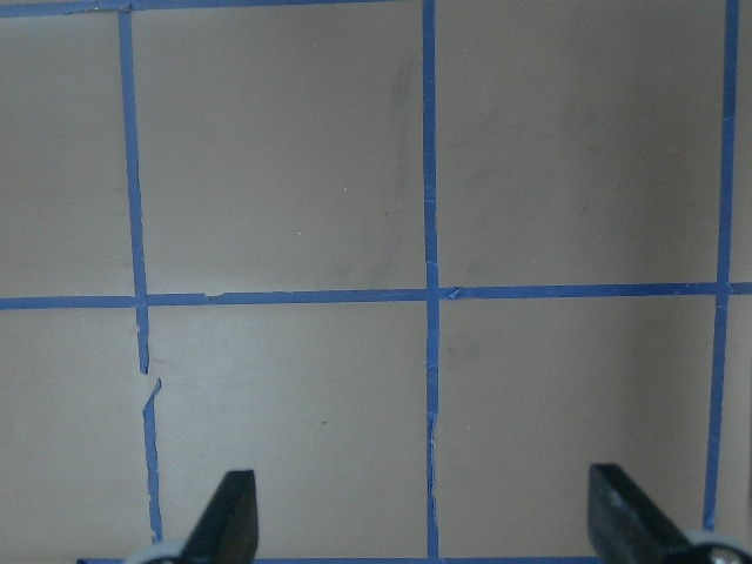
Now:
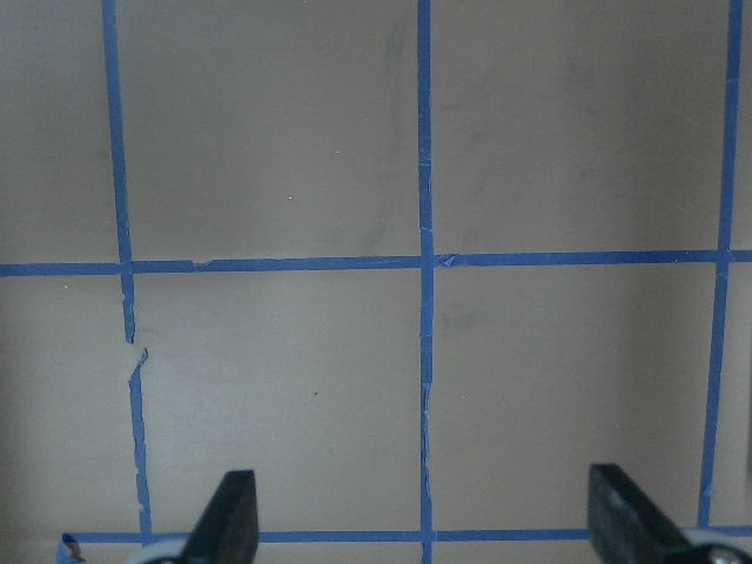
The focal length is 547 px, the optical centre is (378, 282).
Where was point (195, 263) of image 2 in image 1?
[208, 296]
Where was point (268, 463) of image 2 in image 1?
[277, 491]
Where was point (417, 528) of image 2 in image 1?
[424, 555]
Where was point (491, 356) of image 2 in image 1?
[496, 386]
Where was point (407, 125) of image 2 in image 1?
[412, 163]
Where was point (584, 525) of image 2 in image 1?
[589, 553]
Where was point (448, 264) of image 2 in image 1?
[453, 297]
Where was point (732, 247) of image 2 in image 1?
[731, 280]
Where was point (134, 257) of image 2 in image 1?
[149, 291]
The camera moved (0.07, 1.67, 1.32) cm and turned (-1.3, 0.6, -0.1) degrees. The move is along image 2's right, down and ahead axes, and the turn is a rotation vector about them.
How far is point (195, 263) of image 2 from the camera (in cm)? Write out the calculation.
Same point in image 1: (208, 296)
Lens distortion: small
With the camera's turn undone = (208, 296) rotated by (1.3, -0.6, 0.1) degrees = (202, 283)
Parallax in y = 283 - 263 = 20 px
Pixels from centre = 283 - 282 = 1 px
Depth = (focal length * move down - pixels from centre * move ahead) / parallax = (547 * 1.67 - 1 * 1.32) / 20 = (913.49 - 1.32) / 20 = 912.17 / 20 = 45.6 cm
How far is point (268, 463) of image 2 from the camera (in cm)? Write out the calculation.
Same point in image 1: (277, 491)
Lens distortion: small
With the camera's turn undone = (277, 491) rotated by (1.3, -0.6, 0.1) degrees = (272, 477)
Parallax in y = 477 - 463 = 14 px
Pixels from centre = 477 - 282 = 195 px
Depth = (focal length * move down - pixels from centre * move ahead) / parallax = (547 * 1.67 - 195 * 1.32) / 14 = (913.49 - 257.4) / 14 = 656.09 / 14 = 46.9 cm
